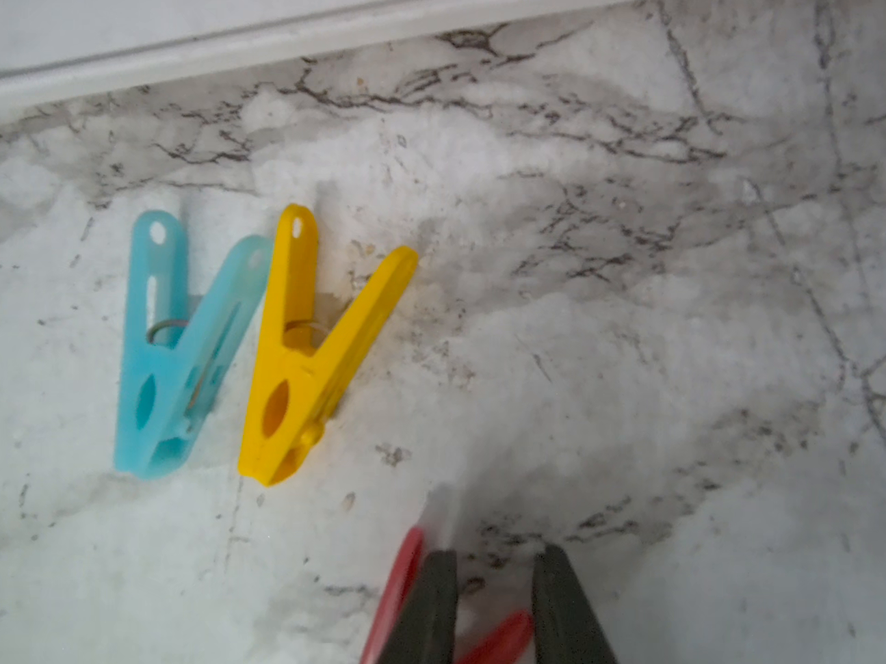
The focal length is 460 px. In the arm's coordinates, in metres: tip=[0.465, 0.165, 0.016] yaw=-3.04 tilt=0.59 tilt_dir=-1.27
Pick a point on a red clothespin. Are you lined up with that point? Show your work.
Red clothespin: at (488, 651)
Going straight down, the gripper lands at: (498, 575)
Gap right in the image ≈ -0.001 m
Gap up in the image ≈ -0.013 m
Image right, in the arm's axes = (cos(yaw), sin(yaw)) = (cos(-3.04), sin(-3.04)) = (-0.995, -0.101)
Image up, in the arm's axes = (-sin(yaw), cos(yaw)) = (0.101, -0.995)
Move = gap right × image right + gap up × image up = -0.001 × (-0.995, -0.101) + (-0.013) × (0.101, -0.995) = (0.000, 0.013) m
New position = tip + move = (0.465, 0.165) + (0.000, 0.013) = (0.465, 0.178) m
Distance to move = √(0.000² + 0.013²) = 0.013 m
Lined up (within 0.02 m)? 0.013 < 0.02, so yes
